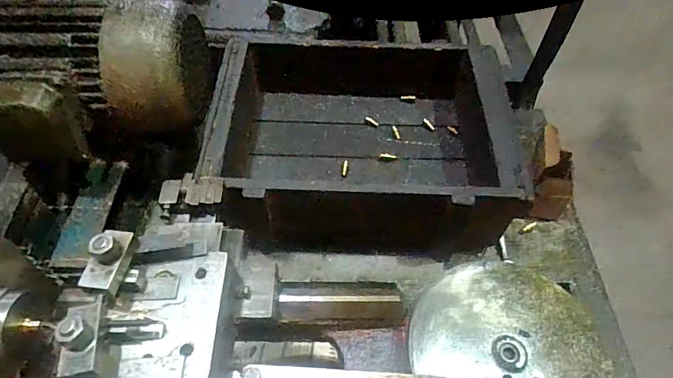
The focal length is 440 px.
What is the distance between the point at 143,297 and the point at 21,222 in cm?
27.9

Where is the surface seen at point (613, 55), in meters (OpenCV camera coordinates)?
(1.062, -0.510, 1.677)

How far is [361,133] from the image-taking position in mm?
716

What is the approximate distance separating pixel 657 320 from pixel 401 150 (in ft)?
3.88

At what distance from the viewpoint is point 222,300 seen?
397 mm

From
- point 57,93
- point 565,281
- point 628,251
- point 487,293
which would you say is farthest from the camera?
point 628,251

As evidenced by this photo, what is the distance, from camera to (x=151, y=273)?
0.40 meters

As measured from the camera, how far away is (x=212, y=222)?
48.1 cm

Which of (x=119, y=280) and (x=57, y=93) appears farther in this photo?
(x=57, y=93)

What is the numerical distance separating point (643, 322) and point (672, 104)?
73.4 centimetres

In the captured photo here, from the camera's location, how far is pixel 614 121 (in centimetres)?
162.1

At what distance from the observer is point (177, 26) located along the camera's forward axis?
0.52 metres

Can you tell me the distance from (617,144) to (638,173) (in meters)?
0.13

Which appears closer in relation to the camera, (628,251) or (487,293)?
(487,293)

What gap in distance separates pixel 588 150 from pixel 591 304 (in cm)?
131.5

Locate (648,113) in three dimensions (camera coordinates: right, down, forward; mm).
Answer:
(1093, -266, 1534)

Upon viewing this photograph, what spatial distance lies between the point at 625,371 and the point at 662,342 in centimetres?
102.5

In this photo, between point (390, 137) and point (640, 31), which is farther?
point (640, 31)

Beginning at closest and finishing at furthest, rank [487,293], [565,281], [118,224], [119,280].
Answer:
[119,280], [487,293], [565,281], [118,224]

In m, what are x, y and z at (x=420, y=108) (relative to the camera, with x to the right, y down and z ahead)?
(0.144, -0.138, 0.749)

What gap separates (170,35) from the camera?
20.35 inches

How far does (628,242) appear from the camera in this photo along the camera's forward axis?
146.4 centimetres

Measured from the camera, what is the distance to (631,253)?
4.733 feet
